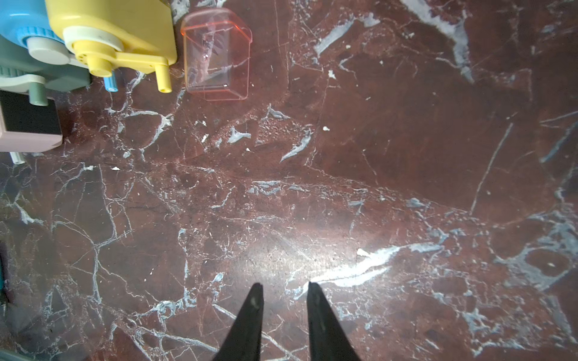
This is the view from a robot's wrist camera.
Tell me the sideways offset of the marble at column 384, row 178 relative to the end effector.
right: 7.7cm
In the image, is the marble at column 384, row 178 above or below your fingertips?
above
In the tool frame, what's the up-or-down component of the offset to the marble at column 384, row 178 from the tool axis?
up: 1.6cm
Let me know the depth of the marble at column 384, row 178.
about 15.9cm
